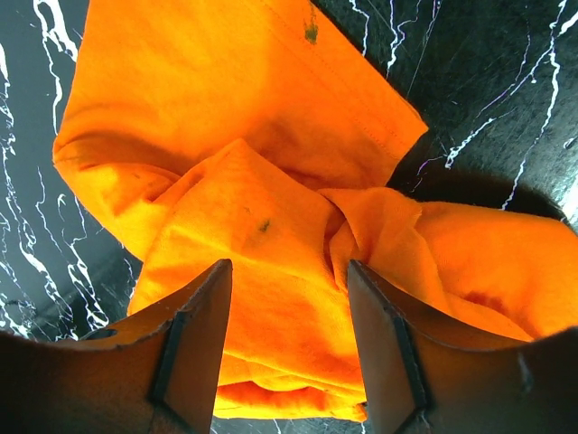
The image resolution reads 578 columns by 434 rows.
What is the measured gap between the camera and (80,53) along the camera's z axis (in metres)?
0.196

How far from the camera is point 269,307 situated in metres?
0.171

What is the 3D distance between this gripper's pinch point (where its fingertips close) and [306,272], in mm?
13

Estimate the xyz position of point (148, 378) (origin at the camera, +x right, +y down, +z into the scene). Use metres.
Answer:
(-0.027, 0.029, 0.065)

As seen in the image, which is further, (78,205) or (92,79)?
(78,205)

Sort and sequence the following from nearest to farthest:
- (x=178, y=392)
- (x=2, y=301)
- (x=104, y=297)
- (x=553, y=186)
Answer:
(x=178, y=392) → (x=553, y=186) → (x=104, y=297) → (x=2, y=301)

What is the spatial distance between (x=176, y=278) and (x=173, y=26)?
12.3 cm

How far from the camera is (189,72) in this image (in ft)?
0.579

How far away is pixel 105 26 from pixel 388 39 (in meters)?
0.145

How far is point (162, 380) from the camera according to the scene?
2.81 inches

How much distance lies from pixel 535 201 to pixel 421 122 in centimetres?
6.2

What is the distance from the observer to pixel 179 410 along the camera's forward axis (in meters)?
0.082

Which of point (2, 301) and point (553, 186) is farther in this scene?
point (2, 301)

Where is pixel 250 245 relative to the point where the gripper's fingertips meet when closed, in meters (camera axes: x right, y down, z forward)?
(-0.017, -0.008, 0.012)

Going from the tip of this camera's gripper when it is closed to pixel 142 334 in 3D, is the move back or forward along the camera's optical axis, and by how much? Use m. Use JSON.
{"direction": "back", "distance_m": 0.075}

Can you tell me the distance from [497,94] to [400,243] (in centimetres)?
7.2

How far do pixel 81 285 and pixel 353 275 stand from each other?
0.285 m

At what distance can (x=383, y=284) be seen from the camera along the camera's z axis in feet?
0.369

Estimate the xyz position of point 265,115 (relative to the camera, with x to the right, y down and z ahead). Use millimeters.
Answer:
(-14, -52, 175)

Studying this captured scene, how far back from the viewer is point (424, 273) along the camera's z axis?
137 mm

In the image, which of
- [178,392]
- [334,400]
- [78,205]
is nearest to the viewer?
[178,392]

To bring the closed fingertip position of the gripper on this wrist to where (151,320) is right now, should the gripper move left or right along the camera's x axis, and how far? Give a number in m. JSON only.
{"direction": "left", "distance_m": 0.032}

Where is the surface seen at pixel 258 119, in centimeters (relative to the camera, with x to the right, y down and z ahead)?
(-1.7, -5.1, 17.8)

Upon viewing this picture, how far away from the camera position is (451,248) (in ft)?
0.490

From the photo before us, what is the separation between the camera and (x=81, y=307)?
34.0cm

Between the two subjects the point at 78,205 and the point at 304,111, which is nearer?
the point at 304,111

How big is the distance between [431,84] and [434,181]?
0.144ft
